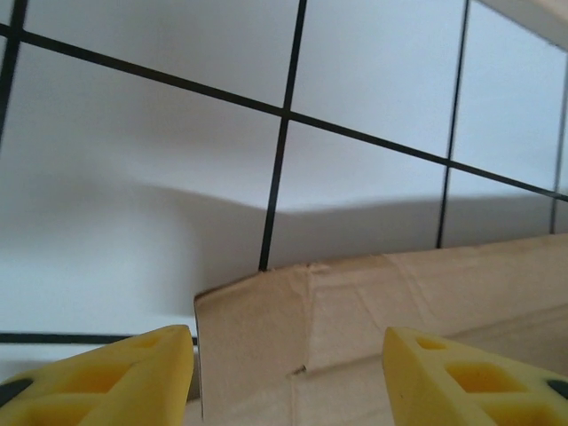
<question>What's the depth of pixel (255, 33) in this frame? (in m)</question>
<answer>~0.149 meters</answer>
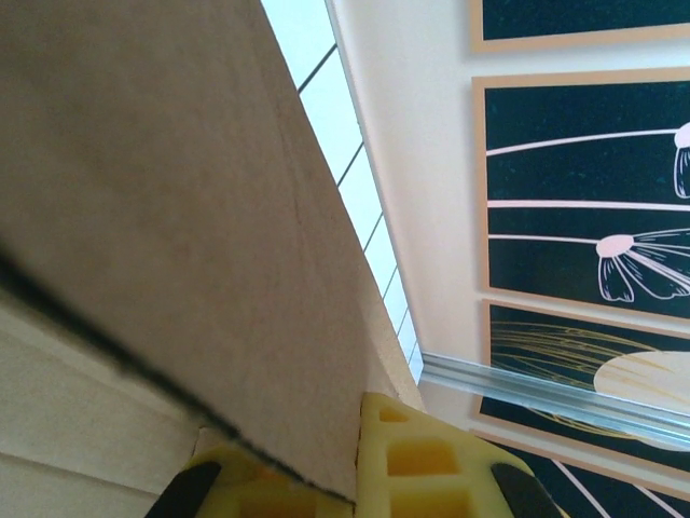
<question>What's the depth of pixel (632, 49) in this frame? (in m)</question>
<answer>~0.316 meters</answer>
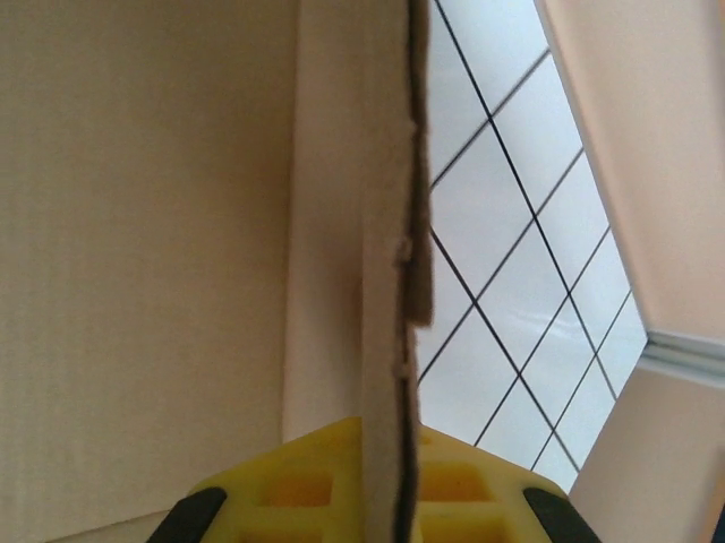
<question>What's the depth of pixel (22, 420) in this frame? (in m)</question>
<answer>~0.187 meters</answer>
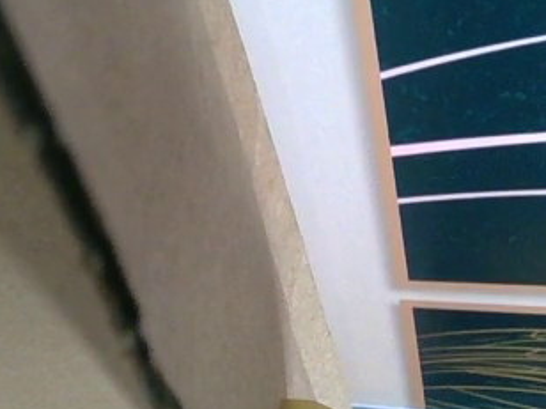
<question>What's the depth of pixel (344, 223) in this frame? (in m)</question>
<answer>~0.598 meters</answer>
